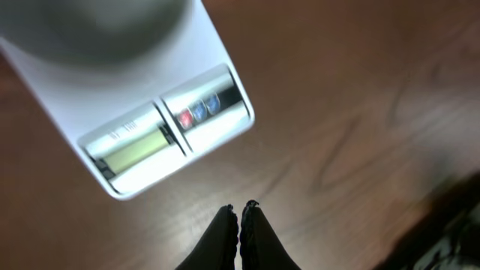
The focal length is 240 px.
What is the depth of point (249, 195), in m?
0.26
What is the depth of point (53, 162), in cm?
20.4
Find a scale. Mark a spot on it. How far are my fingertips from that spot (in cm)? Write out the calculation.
Where the fingertips would meet: pixel (239, 221), depth ≈ 9.5 cm
Scale: pixel (144, 112), depth ≈ 20.6 cm
Ahead = object depth - fingertip depth = 20.6 - 9.5 = 11.1 cm
Right of the fingertips ≈ -8.2 cm
Down from the fingertips ≈ -5.3 cm
Distance = sqrt(ahead^2 + right^2 + down^2) = sqrt(11.1^2 + (-8.2)^2 + (-5.3)^2) = 14.8 cm
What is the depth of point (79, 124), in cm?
19.0
